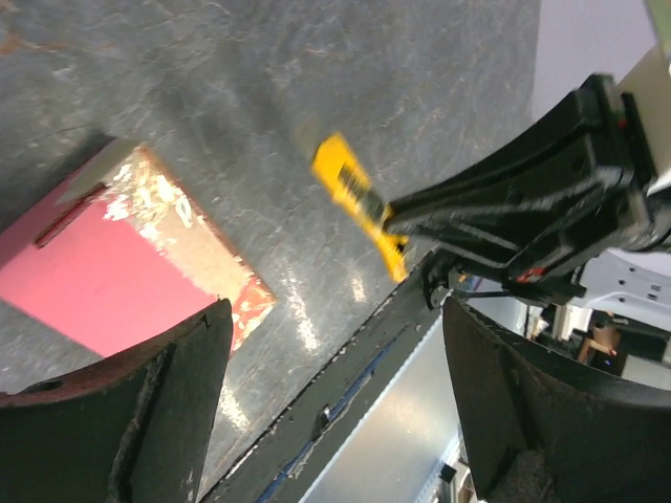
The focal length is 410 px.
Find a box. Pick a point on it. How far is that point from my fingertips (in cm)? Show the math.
Where the fingertips would meet: pixel (335, 306), depth ≈ 14.9 cm
Box: pixel (117, 256), depth ≈ 18.0 cm
Ahead = object depth − fingertip depth = 18.0 − 14.9 = 3.1 cm
Right of the fingertips ≈ -9.6 cm
Down from the fingertips ≈ -1.8 cm
Straight-line distance = √(ahead² + right² + down²) = √(3.1² + (-9.6)² + (-1.8)²) = 10.2 cm
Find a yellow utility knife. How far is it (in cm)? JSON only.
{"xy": [337, 167], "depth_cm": 19.8}
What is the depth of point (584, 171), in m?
0.175
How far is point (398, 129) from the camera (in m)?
0.372
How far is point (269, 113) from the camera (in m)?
0.256
